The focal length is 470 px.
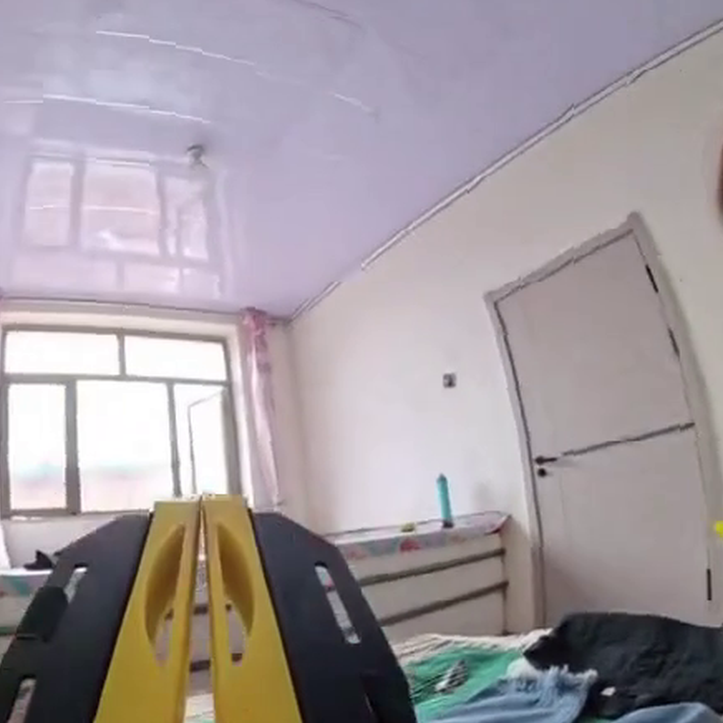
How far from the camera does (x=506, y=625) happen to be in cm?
301.0

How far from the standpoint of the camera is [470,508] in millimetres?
3498

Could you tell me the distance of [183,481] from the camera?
414.9cm

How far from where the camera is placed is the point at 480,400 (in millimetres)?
3626

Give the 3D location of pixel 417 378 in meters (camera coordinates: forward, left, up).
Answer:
(4.094, -0.472, -0.135)

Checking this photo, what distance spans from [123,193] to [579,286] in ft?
10.804

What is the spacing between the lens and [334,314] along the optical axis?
5.007 metres

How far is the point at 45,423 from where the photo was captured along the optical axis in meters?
3.464

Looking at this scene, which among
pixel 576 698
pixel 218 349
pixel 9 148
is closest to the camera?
pixel 576 698

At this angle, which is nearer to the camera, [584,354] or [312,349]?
[584,354]

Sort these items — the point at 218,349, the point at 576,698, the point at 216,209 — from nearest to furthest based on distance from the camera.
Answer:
the point at 576,698 → the point at 216,209 → the point at 218,349

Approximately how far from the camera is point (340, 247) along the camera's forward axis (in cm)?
456.6

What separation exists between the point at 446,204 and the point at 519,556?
112.93 inches

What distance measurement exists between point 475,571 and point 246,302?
348.1cm

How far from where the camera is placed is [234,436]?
4725 millimetres

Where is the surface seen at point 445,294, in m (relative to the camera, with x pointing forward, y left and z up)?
(4.024, -0.700, 0.566)

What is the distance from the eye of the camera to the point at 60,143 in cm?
270.5

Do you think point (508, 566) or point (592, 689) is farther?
point (508, 566)

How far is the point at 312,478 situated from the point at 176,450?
4.761 feet

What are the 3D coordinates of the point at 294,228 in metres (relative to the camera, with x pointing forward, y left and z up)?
(4.173, 0.536, 1.190)

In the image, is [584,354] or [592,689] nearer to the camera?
[592,689]

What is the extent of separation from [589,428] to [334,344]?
2.683 metres

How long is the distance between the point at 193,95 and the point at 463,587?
3636 millimetres
